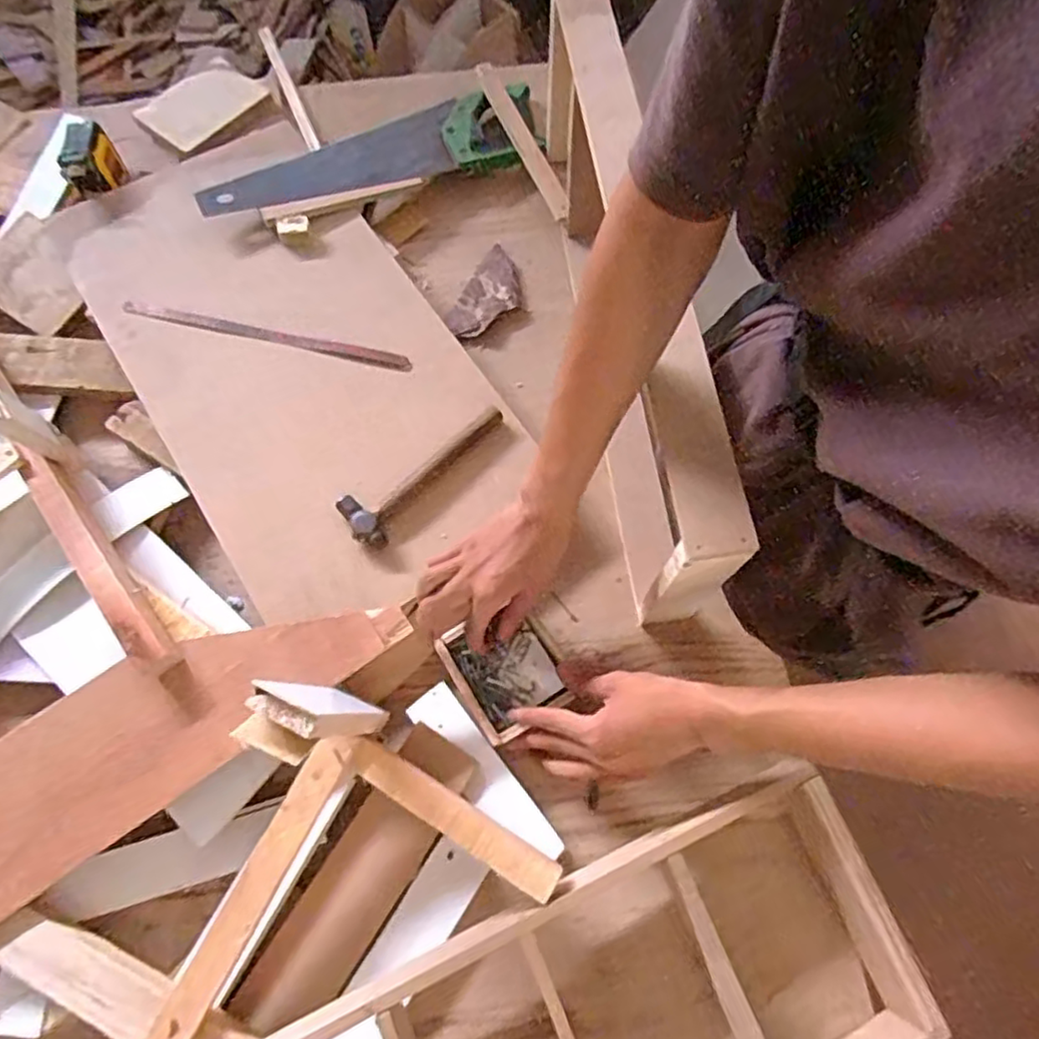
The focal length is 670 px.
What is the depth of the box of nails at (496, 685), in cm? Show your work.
Opposite edges: (450, 629), (518, 737)
Physical size across the view ≈ 11.7 cm
Size in pixels = √((518 - 450)² + (737 - 629)²) = 128 px
Distance = focal length × physical size / size in pixels = 670 × 11.7 / 128 = 61.2 cm
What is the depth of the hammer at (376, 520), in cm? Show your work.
Opposite edges: (340, 516), (502, 419)
Physical size across the view ≈ 18.3 cm
Size in pixels = √((502 - 340)² + (516 - 419)²) = 189 px
Distance = focal length × physical size / size in pixels = 670 × 18.3 / 189 = 64.9 cm
